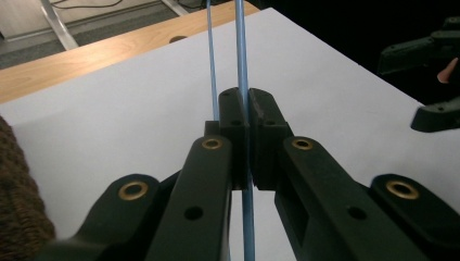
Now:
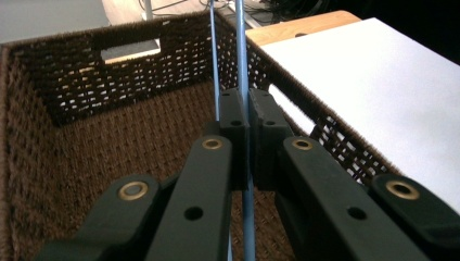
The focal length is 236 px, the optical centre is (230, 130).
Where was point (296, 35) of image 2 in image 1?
[171, 40]
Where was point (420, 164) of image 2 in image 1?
hidden
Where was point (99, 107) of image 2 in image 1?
out of view
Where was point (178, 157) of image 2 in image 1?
out of view
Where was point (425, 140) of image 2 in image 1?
hidden
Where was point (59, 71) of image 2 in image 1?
out of view
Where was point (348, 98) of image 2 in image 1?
hidden
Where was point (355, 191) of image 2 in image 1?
on the gripper
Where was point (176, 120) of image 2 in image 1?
out of view
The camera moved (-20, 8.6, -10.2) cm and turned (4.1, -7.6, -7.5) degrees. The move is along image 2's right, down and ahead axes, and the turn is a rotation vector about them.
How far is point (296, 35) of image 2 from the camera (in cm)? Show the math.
Same point in image 1: (171, 40)
Lens distortion: small
With the camera's turn undone = (171, 40) rotated by (-4.1, 7.6, 7.5) degrees = (215, 56)
Parallax in x = 215 − 296 = -81 px
Pixels from centre = 215 − 230 = -15 px
Depth = (focal length × move right − pixels from centre × move ahead) / parallax = (236 × (-20) − (-15) × (-10.2)) / (-81) = (-4720 − 153) / (-81) = -4873 / (-81) = 60.2 cm
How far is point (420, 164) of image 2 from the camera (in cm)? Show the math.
Same point in image 1: hidden, so can't triangulate
Depth ≈ 35.1 cm
